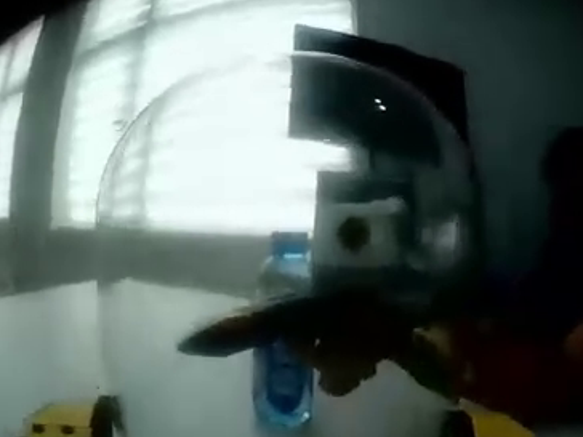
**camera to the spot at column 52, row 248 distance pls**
Somewhere near 169.0 cm.

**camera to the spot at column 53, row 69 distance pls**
Somewhere near 179.0 cm.

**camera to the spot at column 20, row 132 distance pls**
Somewhere near 184.2 cm.

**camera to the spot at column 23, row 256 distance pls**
Somewhere near 175.5 cm.

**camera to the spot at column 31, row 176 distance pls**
Somewhere near 177.2 cm.

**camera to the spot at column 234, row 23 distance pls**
Somewhere near 145.0 cm.

